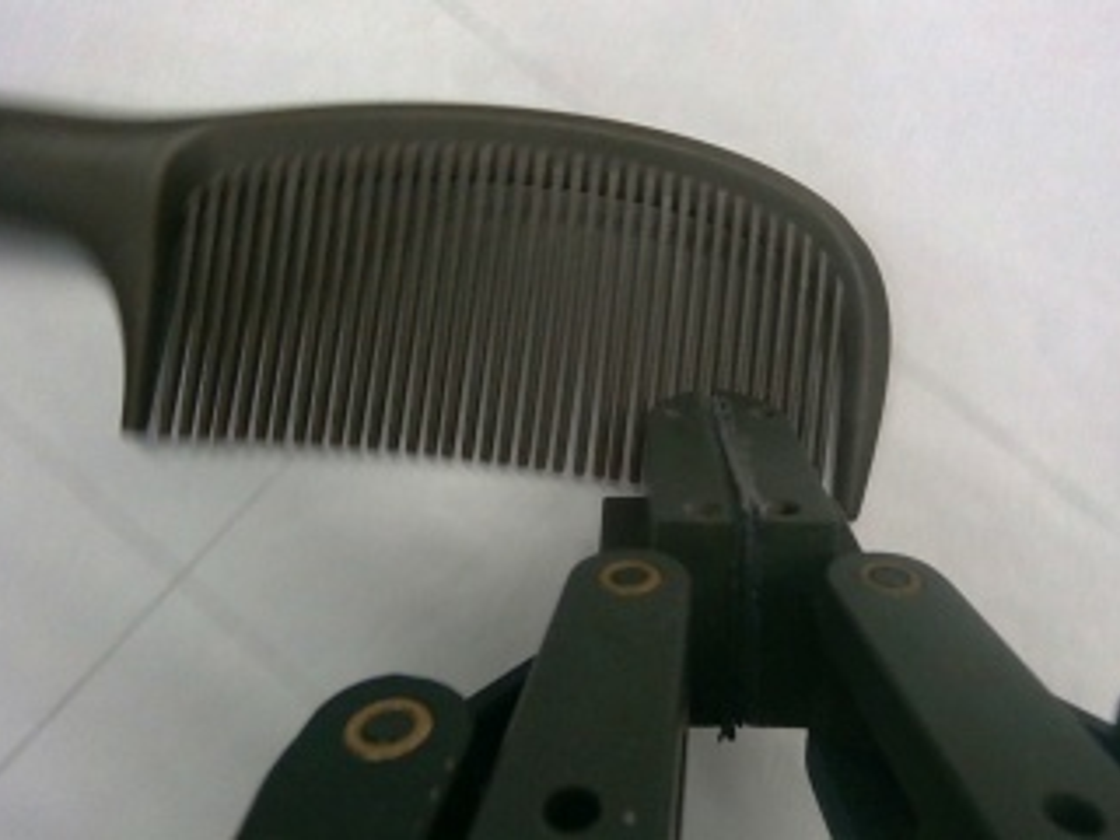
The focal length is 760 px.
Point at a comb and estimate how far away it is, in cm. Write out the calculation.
Location: (435, 281)
Edge pixels: (370, 450), (407, 105)
Apparent span = √((407 − 370)² + (450 − 105)²) = 347 px
Physical span ≈ 4.6 cm
Depth = focal length × physical span / apparent span = 760 × 4.6 / 347 = 10.1 cm
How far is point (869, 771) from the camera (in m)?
0.07
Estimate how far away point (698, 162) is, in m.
0.10
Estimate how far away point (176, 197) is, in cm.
9.9
